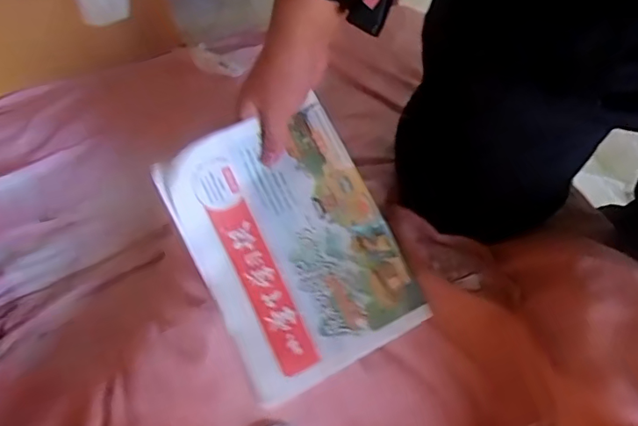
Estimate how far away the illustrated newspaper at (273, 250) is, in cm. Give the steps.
Edges: (230, 126), (349, 365)
Physical size ≈ 27.3 cm
Size in the image = √((349 - 230)² + (365 - 126)²) = 267 px
Focal length ≈ 510 px
Distance from the camera = focal length · physical size / size in the image = 510 · 27.3 / 267 = 52.1 cm
